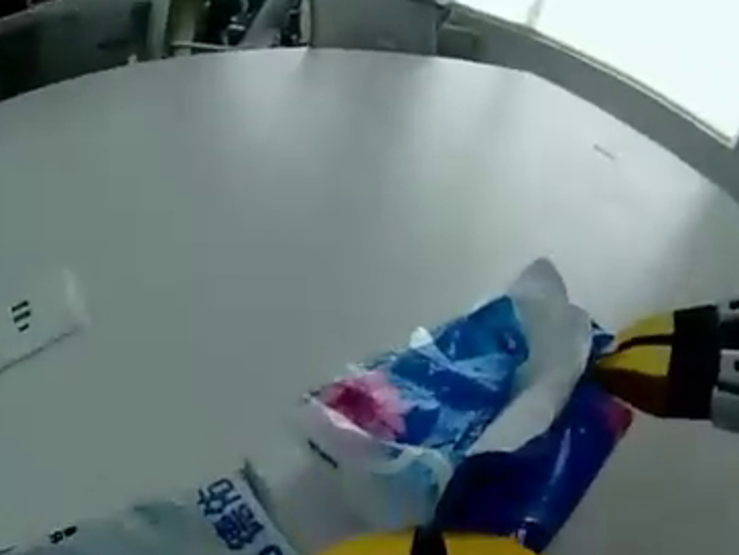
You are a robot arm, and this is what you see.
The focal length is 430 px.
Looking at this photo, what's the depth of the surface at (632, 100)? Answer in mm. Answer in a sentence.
Along the camera's viewing axis, the surface at (632, 100) is 1636 mm out.
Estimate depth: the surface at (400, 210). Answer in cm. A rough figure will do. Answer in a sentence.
The surface at (400, 210) lies at roughly 35 cm from the camera.
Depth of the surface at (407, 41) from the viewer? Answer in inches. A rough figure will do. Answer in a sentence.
The surface at (407, 41) lies at roughly 53 in from the camera.
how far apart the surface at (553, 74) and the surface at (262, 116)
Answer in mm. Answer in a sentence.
The distance of the surface at (553, 74) from the surface at (262, 116) is about 1985 mm.
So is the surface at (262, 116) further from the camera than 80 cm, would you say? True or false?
false
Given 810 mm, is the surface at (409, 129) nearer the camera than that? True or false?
true
